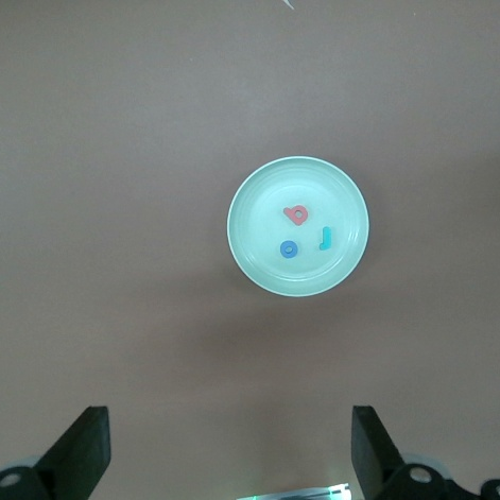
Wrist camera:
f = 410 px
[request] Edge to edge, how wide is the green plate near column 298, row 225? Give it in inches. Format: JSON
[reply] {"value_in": 7.8}
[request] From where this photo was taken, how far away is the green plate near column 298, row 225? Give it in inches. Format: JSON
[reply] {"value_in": 23.4}
